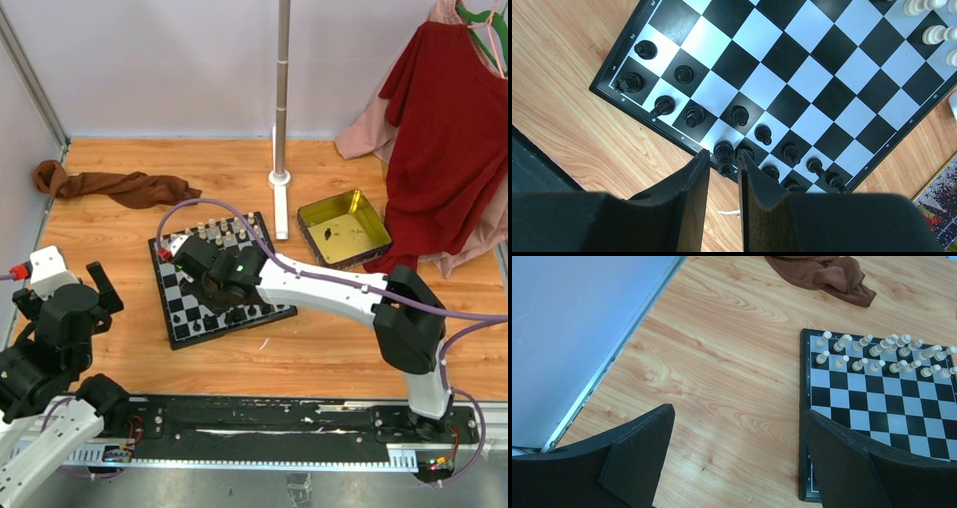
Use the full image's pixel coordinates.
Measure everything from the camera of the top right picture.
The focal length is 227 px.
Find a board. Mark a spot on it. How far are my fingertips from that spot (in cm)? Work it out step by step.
Where the fingertips would meet: pixel (723, 154), depth ≈ 14.9 cm
Board: pixel (785, 68), depth ≈ 20.3 cm
Ahead = object depth - fingertip depth = 20.3 - 14.9 = 5.4 cm
Right of the fingertips ≈ 5.3 cm
Down from the fingertips ≈ -7.0 cm
Total distance = √(ahead² + right² + down²) = √(5.4² + 5.3² + (-7.0)²) = 10.3 cm
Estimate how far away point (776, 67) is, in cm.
20.2
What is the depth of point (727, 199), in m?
0.259
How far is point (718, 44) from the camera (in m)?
0.193
